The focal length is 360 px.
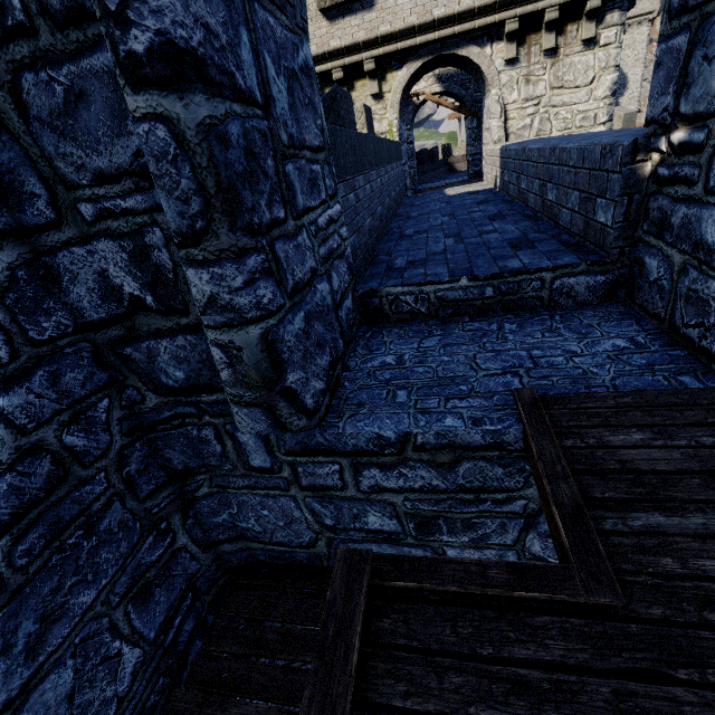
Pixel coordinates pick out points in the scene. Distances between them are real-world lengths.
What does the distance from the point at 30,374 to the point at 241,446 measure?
4.86 feet

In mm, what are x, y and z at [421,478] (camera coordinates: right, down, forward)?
(508, 958, 2826)

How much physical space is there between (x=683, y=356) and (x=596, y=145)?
2341 mm

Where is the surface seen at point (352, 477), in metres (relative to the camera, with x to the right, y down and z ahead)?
(-0.04, 1.00, 2.96)

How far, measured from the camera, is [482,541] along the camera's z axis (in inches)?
121

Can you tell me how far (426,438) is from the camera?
2.62 m

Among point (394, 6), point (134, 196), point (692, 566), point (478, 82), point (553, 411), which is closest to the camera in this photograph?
point (692, 566)

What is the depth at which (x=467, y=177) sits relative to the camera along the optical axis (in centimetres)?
2036

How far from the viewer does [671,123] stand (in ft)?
9.02

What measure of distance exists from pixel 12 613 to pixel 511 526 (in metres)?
3.40

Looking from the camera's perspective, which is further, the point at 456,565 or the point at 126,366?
the point at 126,366

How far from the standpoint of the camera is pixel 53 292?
237cm

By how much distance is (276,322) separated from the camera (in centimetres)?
220

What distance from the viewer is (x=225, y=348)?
2197 millimetres

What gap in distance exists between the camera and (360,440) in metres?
2.74

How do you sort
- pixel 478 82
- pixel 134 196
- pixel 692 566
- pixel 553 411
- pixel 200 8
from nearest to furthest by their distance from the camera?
pixel 692 566 → pixel 200 8 → pixel 134 196 → pixel 553 411 → pixel 478 82

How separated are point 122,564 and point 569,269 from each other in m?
4.82

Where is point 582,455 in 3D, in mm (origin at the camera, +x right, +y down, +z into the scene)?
(1325, 575, 2104)

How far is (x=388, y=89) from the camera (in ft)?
37.0

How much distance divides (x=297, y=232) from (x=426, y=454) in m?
1.89

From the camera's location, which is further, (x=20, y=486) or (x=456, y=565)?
(x=20, y=486)

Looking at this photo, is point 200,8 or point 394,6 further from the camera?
point 394,6

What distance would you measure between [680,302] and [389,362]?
7.81 feet
